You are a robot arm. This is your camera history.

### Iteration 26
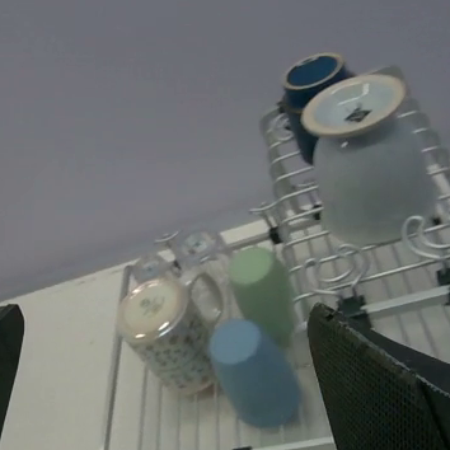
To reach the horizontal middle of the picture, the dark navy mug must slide left.
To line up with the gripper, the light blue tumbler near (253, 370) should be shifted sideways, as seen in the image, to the left.

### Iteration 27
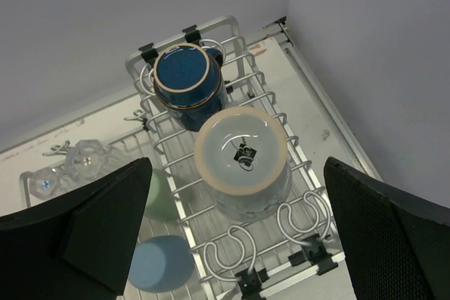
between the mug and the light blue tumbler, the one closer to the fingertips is the mug.

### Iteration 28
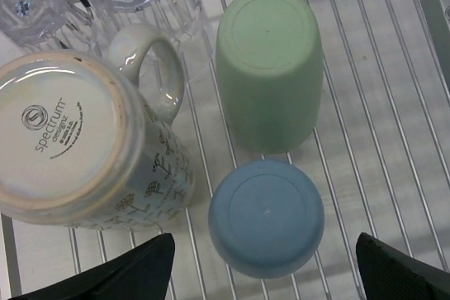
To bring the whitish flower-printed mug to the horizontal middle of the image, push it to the right.
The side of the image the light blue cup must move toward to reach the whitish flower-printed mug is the left.
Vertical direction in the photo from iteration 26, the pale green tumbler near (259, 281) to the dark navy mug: up.
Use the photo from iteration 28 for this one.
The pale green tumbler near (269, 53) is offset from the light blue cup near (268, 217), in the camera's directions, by 0.1 centimetres to the right, 8.3 centimetres up and 1.1 centimetres forward.
